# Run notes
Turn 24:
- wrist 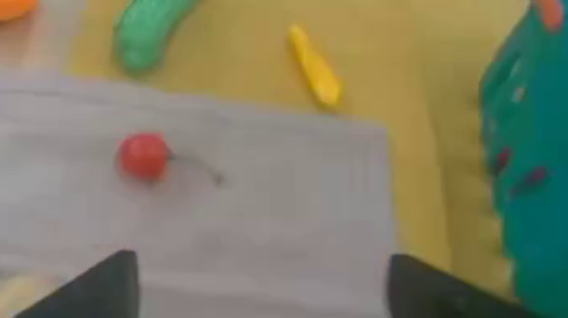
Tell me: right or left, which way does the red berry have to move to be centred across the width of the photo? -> right
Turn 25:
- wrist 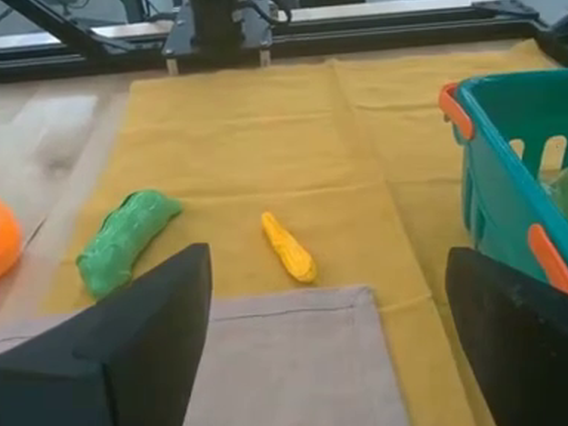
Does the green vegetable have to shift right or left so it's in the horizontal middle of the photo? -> right
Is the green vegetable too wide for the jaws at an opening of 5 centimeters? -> Nope
